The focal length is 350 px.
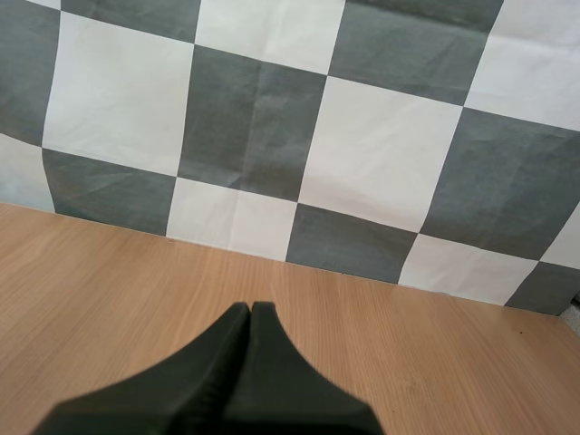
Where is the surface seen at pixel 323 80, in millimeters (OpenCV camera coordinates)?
(36, -161, 400)

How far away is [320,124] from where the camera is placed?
415mm

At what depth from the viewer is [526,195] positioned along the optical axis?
0.407 meters

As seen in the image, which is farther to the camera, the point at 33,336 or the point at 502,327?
the point at 502,327

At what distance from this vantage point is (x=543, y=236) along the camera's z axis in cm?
42.5

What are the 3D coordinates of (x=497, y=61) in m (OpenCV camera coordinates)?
(0.219, -0.171, 0.372)

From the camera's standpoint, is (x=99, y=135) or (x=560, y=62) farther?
(x=99, y=135)

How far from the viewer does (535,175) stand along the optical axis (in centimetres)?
39.8

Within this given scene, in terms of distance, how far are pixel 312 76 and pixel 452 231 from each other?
0.253 meters

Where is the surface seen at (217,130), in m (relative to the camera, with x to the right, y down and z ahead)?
(-0.090, -0.110, 0.426)

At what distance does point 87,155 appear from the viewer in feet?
1.401

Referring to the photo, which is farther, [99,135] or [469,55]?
[99,135]

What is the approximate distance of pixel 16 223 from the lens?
0.401 m

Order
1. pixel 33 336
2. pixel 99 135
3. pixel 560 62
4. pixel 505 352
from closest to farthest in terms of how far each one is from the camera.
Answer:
pixel 33 336 → pixel 560 62 → pixel 505 352 → pixel 99 135

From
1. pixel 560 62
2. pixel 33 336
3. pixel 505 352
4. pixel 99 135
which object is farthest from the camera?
pixel 99 135

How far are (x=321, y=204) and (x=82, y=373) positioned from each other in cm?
29.9

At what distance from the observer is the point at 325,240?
458 mm

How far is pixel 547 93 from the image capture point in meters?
0.372

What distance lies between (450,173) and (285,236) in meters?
0.214

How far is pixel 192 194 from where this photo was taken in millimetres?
445

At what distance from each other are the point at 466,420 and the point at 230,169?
14.05 inches

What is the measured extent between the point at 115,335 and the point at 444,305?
0.383 metres

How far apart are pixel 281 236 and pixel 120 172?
0.216 m
